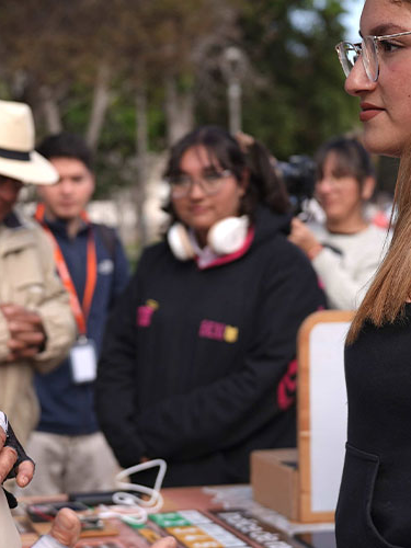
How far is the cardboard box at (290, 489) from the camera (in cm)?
284.2
